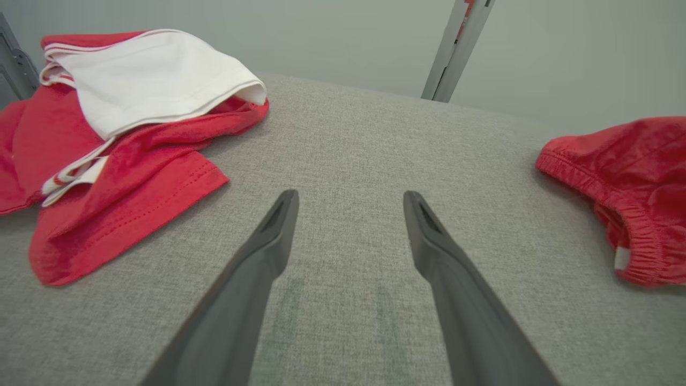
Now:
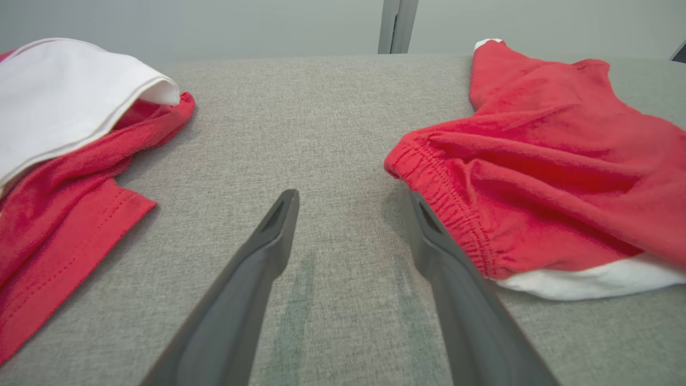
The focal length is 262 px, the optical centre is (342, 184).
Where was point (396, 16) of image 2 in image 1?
[445, 68]
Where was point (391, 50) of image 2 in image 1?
[433, 98]
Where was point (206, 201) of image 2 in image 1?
[268, 188]
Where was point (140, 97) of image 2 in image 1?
[236, 93]
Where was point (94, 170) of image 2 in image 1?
[185, 141]
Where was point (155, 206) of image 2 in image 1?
[228, 182]
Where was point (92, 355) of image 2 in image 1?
[157, 288]
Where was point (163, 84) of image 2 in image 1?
[257, 86]
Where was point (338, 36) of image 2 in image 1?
[388, 76]
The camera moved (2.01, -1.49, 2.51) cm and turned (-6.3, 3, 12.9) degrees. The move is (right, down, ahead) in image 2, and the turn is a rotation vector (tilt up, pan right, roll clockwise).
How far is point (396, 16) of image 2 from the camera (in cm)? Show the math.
Same point in image 1: (445, 68)
Lens distortion: small
Corrected for the turn = (445, 68) rotated by (6.3, -3, -12.9) degrees = (403, 14)
Disparity in x = 403 - 396 = 7 px, too small to triangulate
Depth by eye ≈ 55.9 cm
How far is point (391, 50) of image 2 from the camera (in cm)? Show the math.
Same point in image 1: (433, 98)
Lens distortion: small
Corrected for the turn = (433, 98) rotated by (6.3, -3, -12.9) degrees = (397, 49)
Disparity in x = 397 - 391 = 6 px, too small to triangulate
Depth by eye ≈ 61.1 cm
